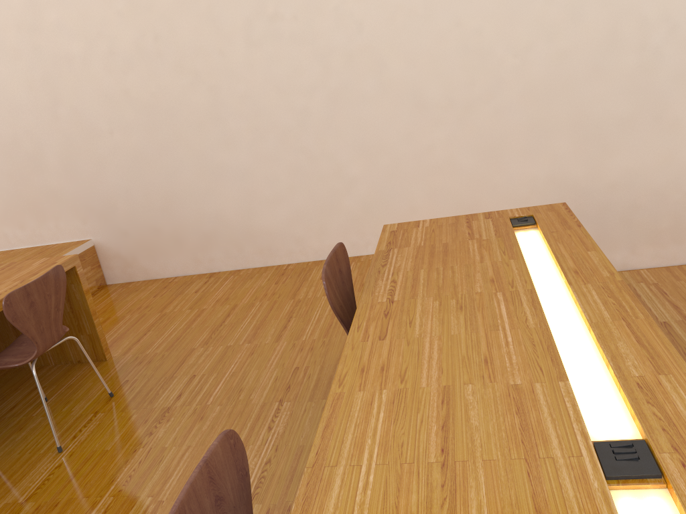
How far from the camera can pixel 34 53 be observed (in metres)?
4.05

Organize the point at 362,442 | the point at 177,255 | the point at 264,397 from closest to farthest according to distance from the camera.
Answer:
the point at 362,442 → the point at 264,397 → the point at 177,255

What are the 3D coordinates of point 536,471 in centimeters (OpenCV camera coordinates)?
(33, 36, 101)

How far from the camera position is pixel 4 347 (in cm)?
331

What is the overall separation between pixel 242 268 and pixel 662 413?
353 cm

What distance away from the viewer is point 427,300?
1750 mm

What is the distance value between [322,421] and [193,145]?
10.5 ft

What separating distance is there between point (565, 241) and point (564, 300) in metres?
0.43

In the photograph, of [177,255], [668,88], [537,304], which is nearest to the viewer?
[537,304]

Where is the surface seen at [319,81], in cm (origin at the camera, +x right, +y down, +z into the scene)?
(-15, -113, 381)

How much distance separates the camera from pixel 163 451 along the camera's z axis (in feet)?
7.62

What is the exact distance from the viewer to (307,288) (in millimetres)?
3744

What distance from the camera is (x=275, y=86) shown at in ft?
12.7

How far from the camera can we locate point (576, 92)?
3598mm

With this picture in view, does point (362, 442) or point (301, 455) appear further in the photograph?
point (301, 455)

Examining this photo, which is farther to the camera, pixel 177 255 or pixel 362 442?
pixel 177 255

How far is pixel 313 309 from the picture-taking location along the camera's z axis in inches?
134

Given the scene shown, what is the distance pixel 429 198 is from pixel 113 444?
245 centimetres

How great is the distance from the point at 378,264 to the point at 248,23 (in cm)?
233

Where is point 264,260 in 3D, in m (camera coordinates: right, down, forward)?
(-0.57, 0.02, 4.31)

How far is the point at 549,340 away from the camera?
141cm

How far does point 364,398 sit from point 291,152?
9.53 ft
